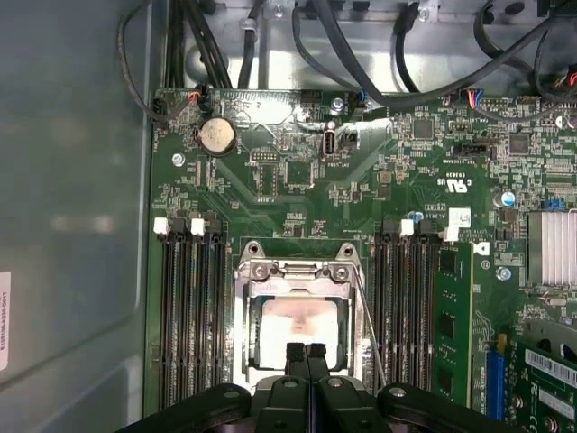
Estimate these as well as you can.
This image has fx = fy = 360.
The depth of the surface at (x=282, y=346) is 201 millimeters.
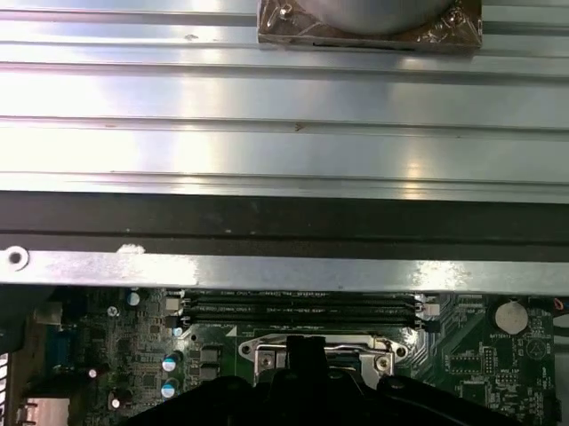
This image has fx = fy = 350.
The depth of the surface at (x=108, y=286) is 70 millimeters.
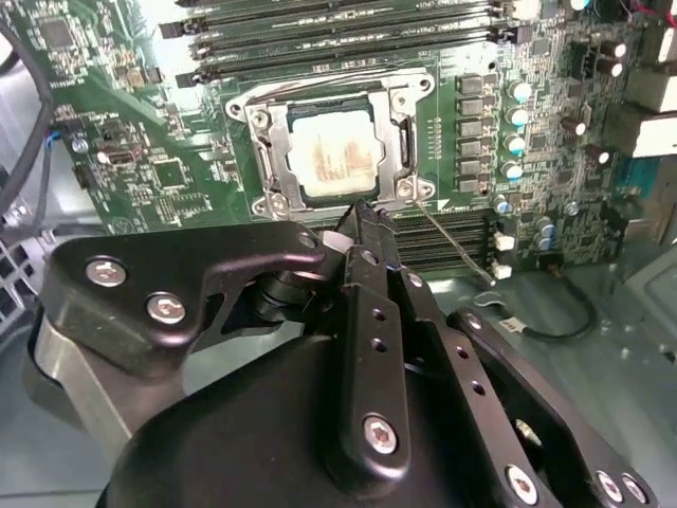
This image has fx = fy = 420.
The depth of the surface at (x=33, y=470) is 191 millimeters.
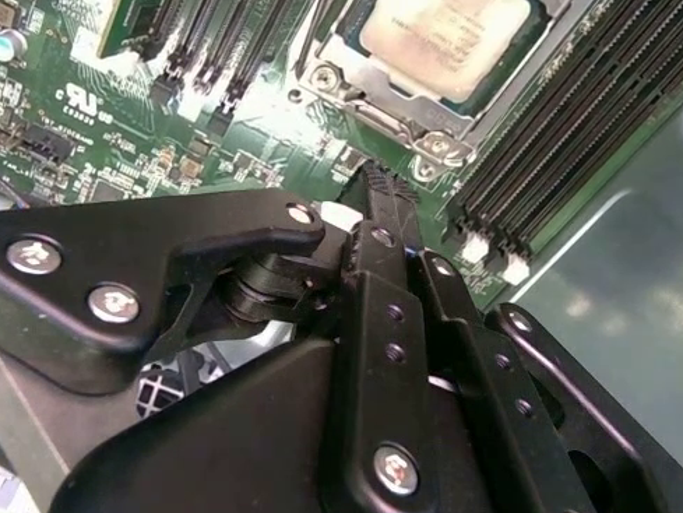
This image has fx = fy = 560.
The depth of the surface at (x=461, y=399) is 92 millimeters.
